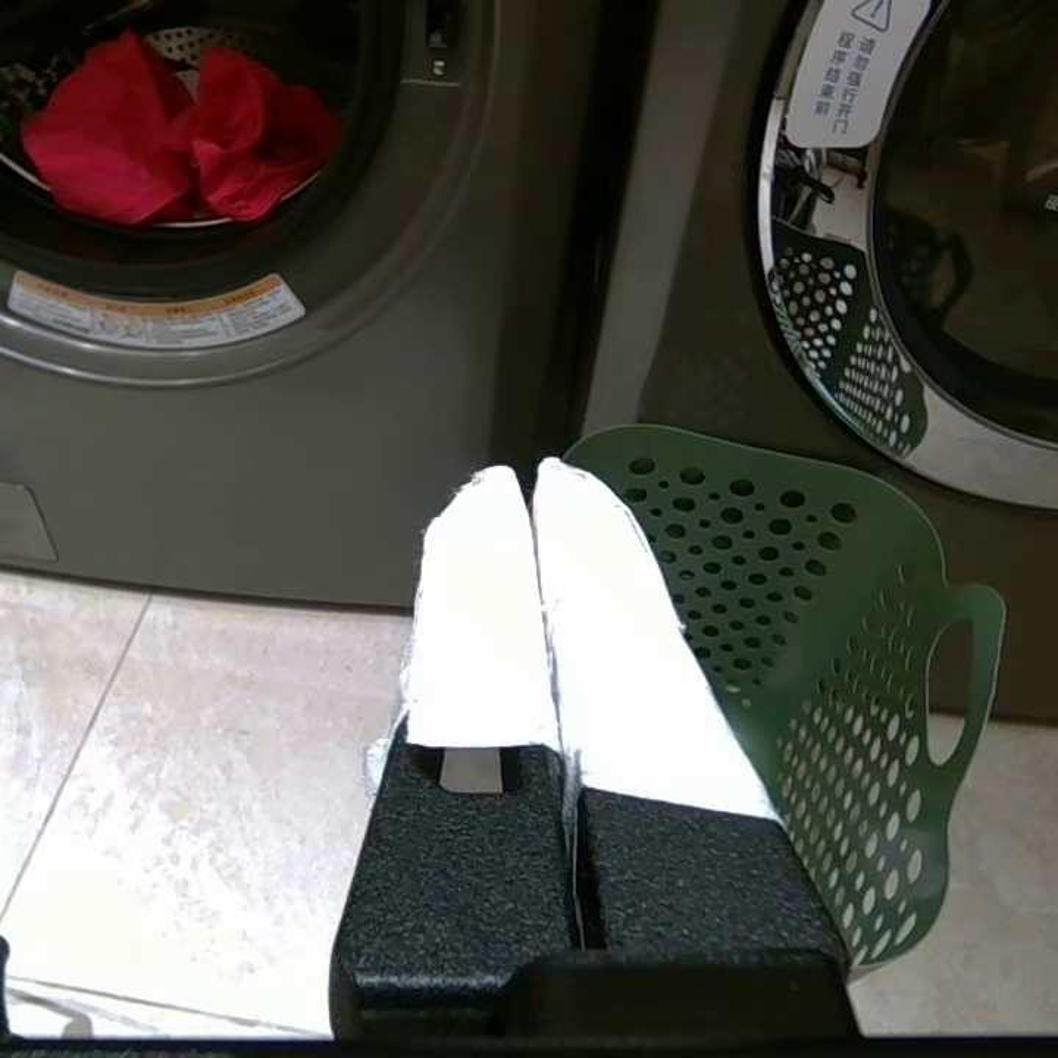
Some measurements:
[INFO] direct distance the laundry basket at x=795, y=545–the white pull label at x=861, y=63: 37.3 centimeters
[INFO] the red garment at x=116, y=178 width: 13.8 centimeters
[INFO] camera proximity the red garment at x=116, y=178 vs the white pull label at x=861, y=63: The white pull label
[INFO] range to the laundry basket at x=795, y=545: 76.9 centimeters
